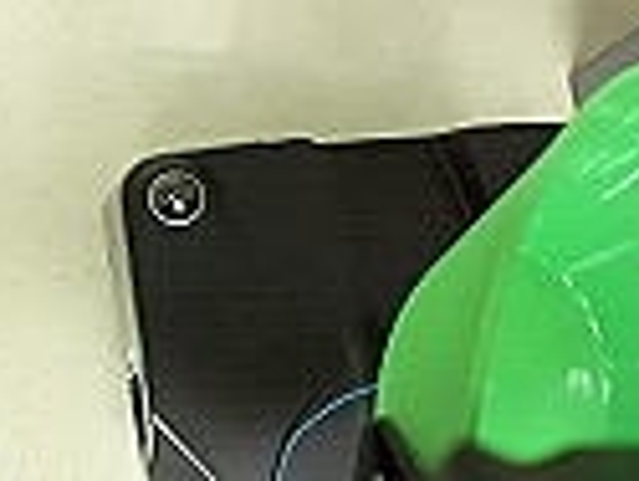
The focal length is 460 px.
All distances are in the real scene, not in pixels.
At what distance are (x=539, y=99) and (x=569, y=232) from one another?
0.977 m

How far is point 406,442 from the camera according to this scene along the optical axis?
12.9cm

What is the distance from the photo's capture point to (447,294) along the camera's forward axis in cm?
14.4

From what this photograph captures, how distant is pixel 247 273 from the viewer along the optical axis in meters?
0.455

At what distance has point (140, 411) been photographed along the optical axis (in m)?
0.438

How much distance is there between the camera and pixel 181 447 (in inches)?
15.66

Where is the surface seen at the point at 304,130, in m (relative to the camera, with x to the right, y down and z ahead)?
(-0.028, -0.201, 0.846)

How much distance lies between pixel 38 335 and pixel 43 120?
1.076 feet

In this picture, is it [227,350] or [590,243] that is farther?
[227,350]

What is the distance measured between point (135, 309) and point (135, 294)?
0.047 ft

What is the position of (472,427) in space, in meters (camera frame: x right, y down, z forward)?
(0.037, 0.046, 0.113)

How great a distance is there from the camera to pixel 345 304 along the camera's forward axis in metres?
0.463

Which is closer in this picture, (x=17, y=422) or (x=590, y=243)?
(x=590, y=243)

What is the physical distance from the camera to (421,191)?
0.587 m

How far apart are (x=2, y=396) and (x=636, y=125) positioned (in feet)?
2.540

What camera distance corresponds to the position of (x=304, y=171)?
50.2 centimetres

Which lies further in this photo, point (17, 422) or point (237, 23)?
point (237, 23)

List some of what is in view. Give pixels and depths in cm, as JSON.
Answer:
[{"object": "green bowl", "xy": [610, 278], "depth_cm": 19.1}]
